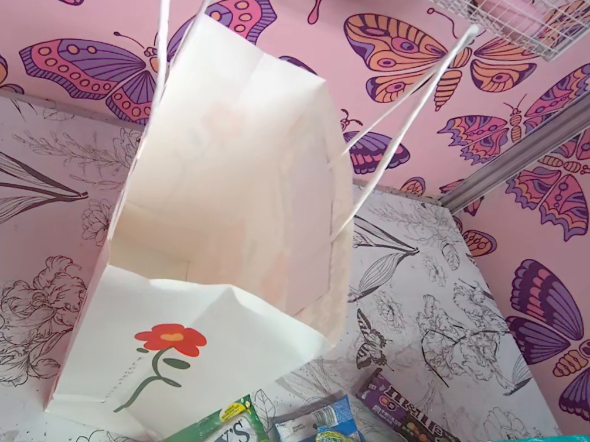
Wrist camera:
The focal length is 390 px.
**How far is the spot at pixel (495, 429) from me, looking through this camera in centimetres? Just the number.**
67.9

**Give the depth of the spot at pixel (122, 350) relative to the camera. I need it in centimetres. Just the number.**
21.0

**is the spot at pixel (379, 293) behind the spot at pixel (297, 357) depth-wise
(Y/N)**
Y

**Could you tell me how far apart the spot at pixel (122, 350) and the spot at pixel (232, 146) really are in centimetres? Just the number.**
19.6

**Does the camera see the spot at pixel (232, 146) from a shorter distance than the spot at pixel (355, 436)? (Y/N)**
Y

**depth of the spot at pixel (545, 314)
I need it in centimetres. Just the number.**
87.8

**What's the straight distance from the spot at pixel (545, 314) over to the spot at pixel (379, 293) in centimetres? Just the number.**
36.4

